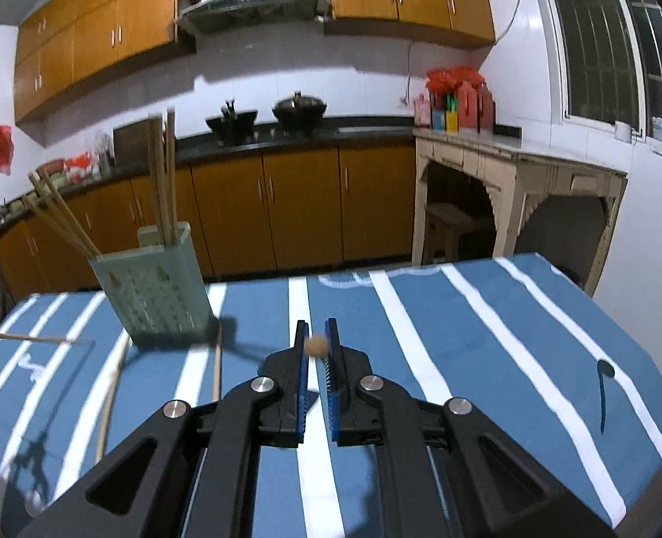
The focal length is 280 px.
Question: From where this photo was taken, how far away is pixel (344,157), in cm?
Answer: about 132.6 centimeters

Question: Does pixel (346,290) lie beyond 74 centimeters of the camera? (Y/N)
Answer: N

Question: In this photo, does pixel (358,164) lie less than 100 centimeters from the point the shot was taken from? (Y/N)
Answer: N

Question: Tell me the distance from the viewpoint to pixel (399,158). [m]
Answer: about 1.355 meters

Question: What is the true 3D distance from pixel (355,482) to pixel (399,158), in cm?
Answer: about 142.2 centimeters

